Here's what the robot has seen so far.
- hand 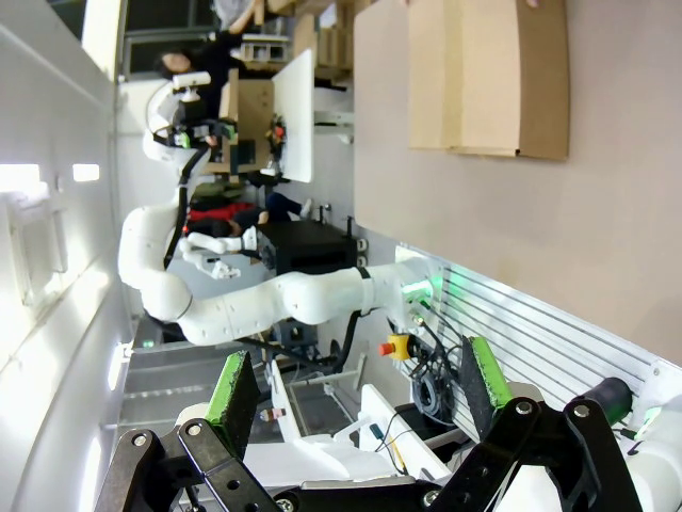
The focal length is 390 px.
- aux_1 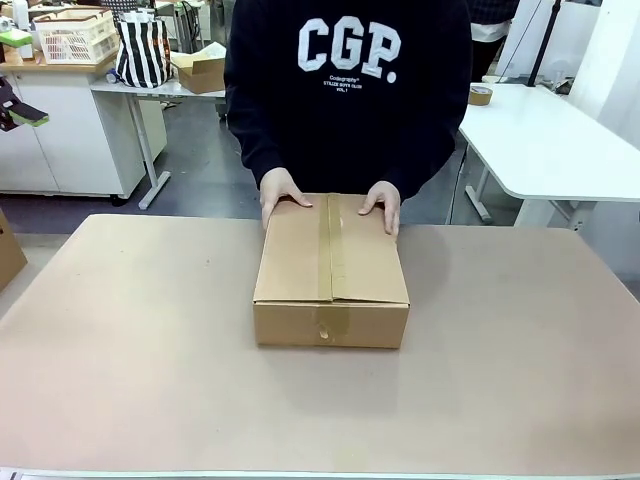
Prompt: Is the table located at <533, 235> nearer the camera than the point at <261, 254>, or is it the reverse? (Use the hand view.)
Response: The closer one is the table located at <533, 235>.

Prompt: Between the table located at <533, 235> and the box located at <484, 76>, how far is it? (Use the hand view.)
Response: About 0.23m apart.

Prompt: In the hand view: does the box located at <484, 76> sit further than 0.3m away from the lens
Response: yes

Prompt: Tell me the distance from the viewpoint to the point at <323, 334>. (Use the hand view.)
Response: Maybe 4.04m.

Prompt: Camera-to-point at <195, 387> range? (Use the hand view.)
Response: The camera is 4.18m from the point at <195, 387>.

